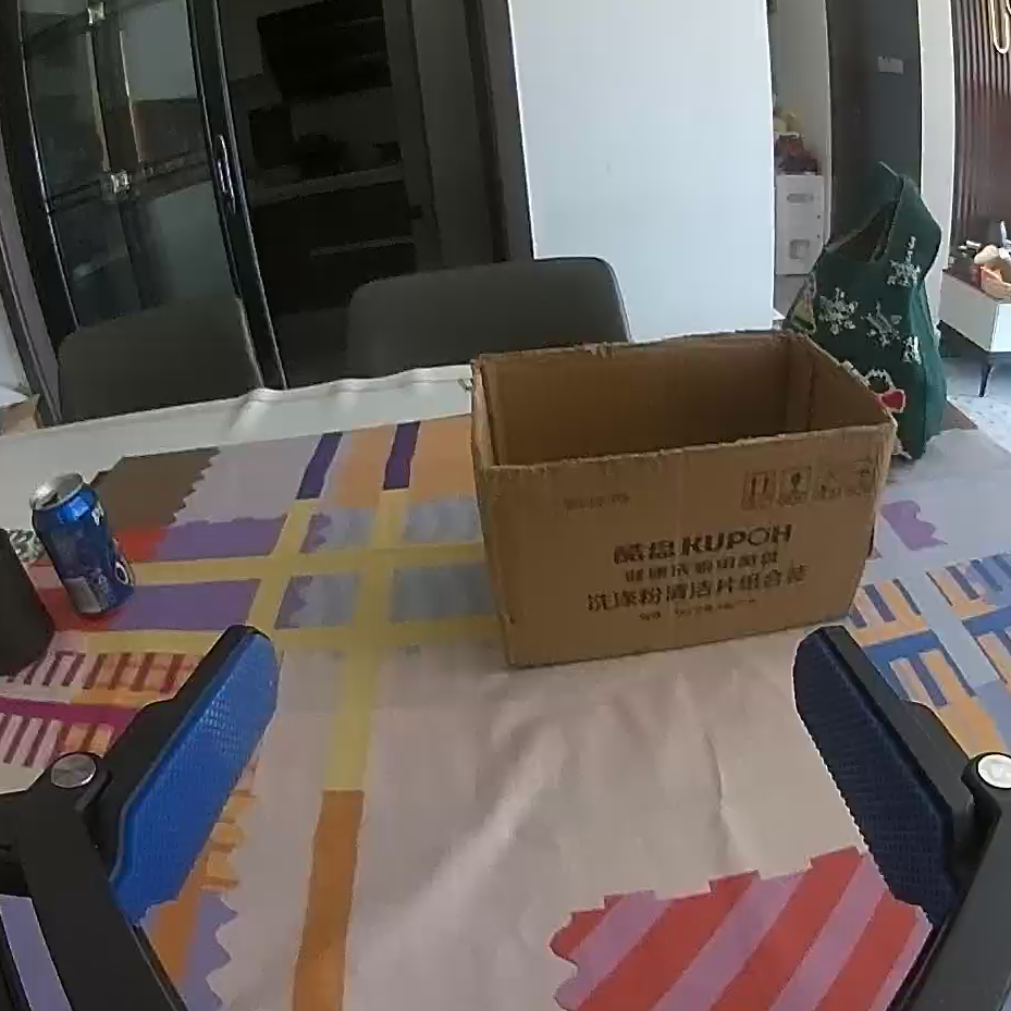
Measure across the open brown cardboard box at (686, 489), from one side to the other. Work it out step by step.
Actual size ≈ 20.5 cm
Edges: (674, 337), (699, 646)
Apparent size = √((699 − 674)² + (646 − 337)²) = 310 px
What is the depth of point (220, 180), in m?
1.46
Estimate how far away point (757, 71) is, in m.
1.31
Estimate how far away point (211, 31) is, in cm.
128.1
